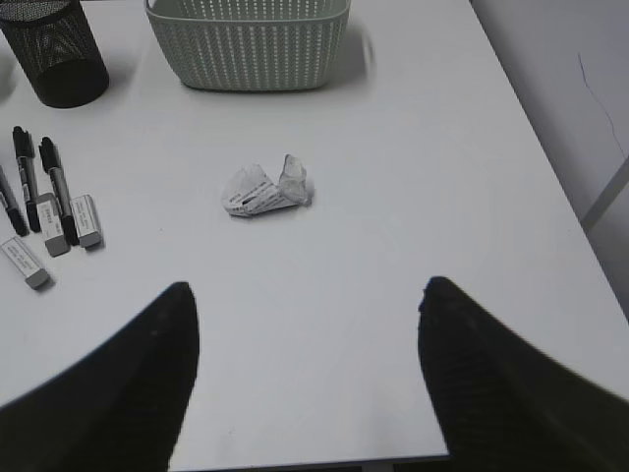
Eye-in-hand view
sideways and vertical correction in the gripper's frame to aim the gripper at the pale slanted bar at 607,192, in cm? Move the gripper 27.4 centimetres right and 8.8 centimetres down.
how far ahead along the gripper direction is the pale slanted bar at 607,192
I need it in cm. 30.5 centimetres in the pointing direction.
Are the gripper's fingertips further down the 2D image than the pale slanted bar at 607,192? Yes.
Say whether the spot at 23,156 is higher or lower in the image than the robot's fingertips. The spot at 23,156 is higher in the image.
